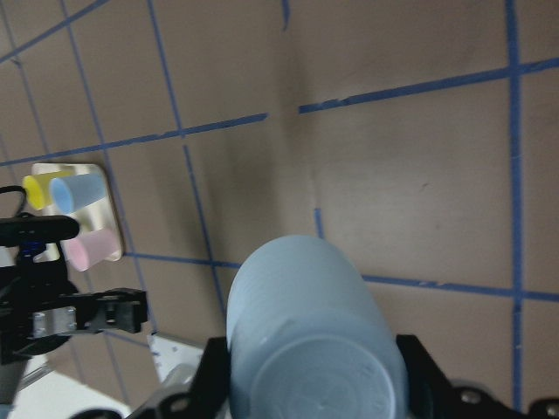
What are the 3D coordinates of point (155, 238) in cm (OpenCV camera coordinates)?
(-25.7, 5.9, 82.6)

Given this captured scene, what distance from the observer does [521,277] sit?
1.476 ft

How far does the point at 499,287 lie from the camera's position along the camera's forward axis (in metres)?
0.468

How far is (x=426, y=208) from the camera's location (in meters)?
0.487

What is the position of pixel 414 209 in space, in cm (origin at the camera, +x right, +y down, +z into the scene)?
(16.3, 0.0, 49.7)

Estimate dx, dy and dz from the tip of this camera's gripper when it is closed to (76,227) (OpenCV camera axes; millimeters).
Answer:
(-214, -40, 241)

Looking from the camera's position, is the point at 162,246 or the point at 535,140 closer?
the point at 535,140

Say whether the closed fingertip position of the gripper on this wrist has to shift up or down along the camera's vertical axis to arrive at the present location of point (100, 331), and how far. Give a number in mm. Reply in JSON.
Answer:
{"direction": "down", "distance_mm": 45}

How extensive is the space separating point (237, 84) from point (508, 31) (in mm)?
345

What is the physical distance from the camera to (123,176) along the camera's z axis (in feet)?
2.692

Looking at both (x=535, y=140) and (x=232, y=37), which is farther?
(x=232, y=37)

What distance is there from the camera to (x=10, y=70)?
0.947 m

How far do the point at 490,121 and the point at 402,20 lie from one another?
0.467 ft

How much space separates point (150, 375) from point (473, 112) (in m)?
0.958

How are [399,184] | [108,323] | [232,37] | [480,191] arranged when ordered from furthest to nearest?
[232,37] > [399,184] > [480,191] > [108,323]

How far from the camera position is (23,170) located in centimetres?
107.2

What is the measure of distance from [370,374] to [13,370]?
349 mm

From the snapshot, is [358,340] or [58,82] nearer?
[358,340]

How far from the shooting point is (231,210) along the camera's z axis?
675 mm

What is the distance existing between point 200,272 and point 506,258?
525 millimetres

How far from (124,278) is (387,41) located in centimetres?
77.5

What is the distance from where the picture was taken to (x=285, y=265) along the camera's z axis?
17.1cm

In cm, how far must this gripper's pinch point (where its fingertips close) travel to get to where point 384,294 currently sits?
42.3

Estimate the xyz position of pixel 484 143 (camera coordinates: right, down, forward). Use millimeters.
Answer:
(214, -70, 429)

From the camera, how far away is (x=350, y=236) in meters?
0.560

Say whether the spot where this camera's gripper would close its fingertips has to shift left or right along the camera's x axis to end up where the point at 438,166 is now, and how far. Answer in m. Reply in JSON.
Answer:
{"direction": "right", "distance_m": 0.168}

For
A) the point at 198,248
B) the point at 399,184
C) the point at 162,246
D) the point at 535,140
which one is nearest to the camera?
the point at 535,140
